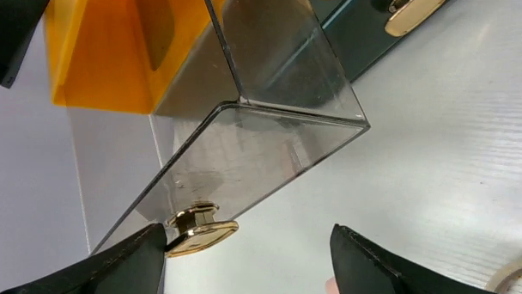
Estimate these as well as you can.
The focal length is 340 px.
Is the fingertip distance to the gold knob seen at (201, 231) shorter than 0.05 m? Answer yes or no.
Yes.
